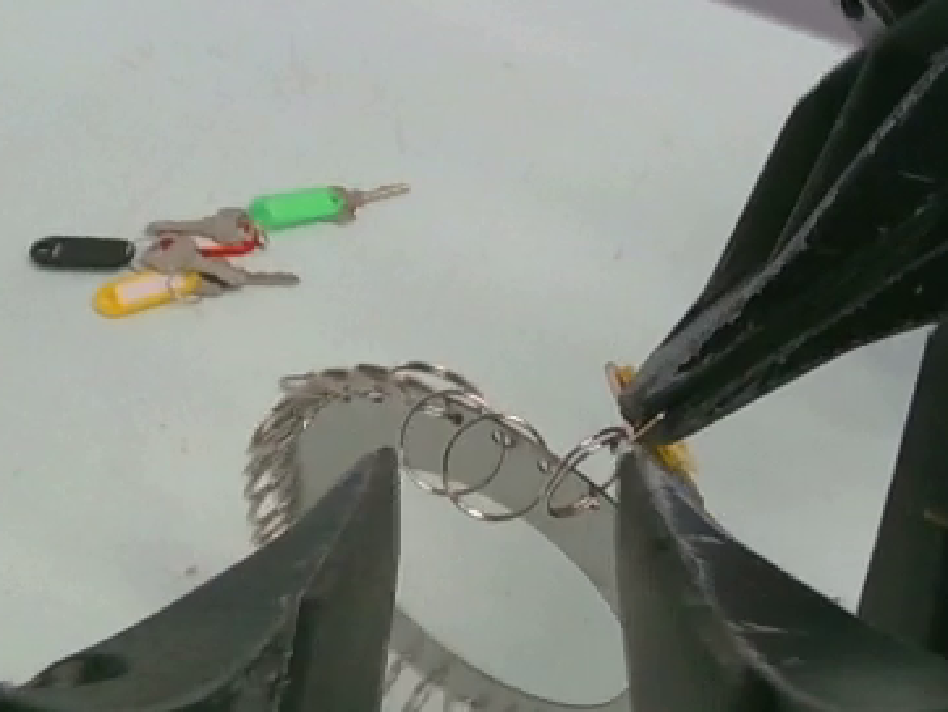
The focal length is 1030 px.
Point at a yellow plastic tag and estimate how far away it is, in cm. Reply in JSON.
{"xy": [142, 291], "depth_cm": 48.1}
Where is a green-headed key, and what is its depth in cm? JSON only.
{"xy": [299, 208], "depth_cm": 52.2}
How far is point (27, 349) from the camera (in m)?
0.457
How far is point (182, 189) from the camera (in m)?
0.531
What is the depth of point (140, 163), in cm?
54.0
